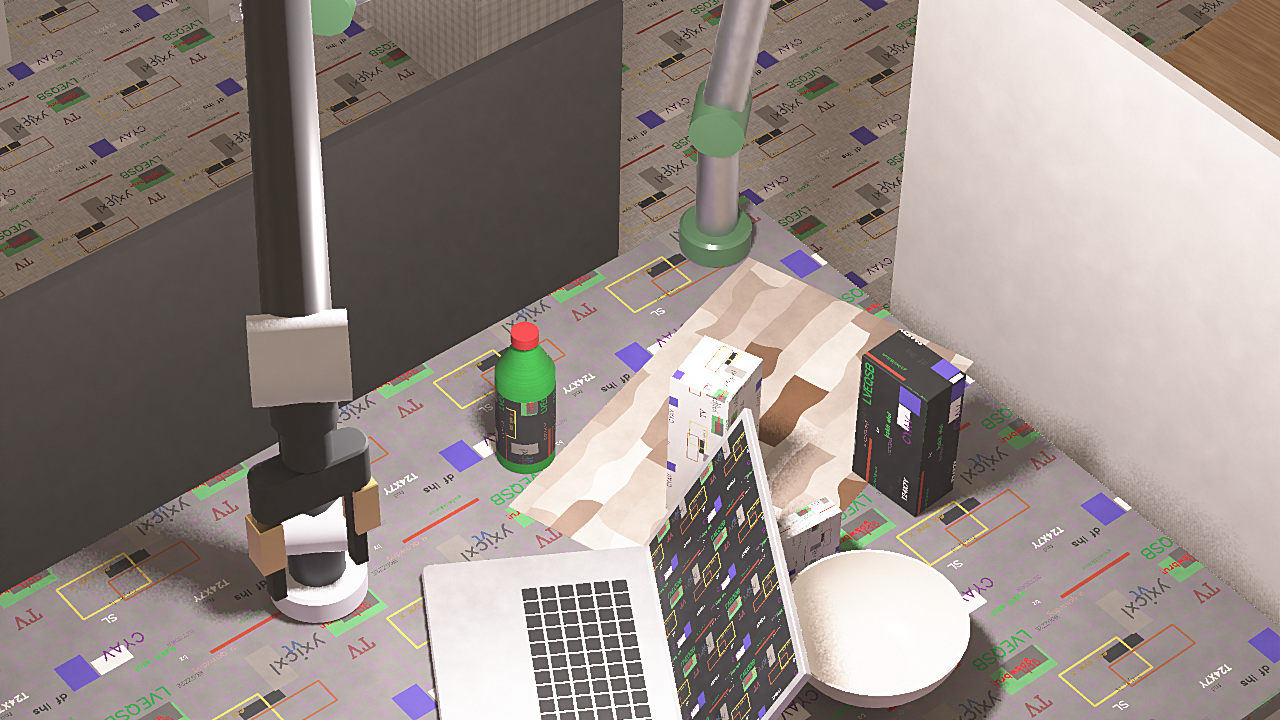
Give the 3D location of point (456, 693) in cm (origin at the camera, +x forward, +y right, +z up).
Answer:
(350.7, -18.7, -34.0)

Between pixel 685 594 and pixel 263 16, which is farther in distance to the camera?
pixel 685 594

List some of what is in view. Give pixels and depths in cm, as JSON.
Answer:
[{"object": "bowl", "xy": [879, 627], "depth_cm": 358.8}, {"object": "box", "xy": [908, 422], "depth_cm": 362.7}]

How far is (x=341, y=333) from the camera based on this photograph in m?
2.93

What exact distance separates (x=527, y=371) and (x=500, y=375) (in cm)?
3.3

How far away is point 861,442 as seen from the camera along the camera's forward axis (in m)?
3.71

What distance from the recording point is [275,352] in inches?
115.01

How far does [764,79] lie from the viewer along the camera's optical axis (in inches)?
209.63

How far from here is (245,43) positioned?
3.07 meters

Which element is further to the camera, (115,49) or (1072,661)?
(115,49)

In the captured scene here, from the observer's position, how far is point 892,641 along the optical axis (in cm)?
357.8

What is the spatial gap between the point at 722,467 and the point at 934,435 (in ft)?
0.81

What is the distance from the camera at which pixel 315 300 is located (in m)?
2.96

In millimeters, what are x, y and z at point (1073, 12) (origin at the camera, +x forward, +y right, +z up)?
(3895, 490, 393)

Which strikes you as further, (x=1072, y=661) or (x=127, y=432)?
(x=127, y=432)

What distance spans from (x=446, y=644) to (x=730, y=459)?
350 millimetres

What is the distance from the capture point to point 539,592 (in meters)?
3.61

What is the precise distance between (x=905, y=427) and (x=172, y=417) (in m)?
0.90
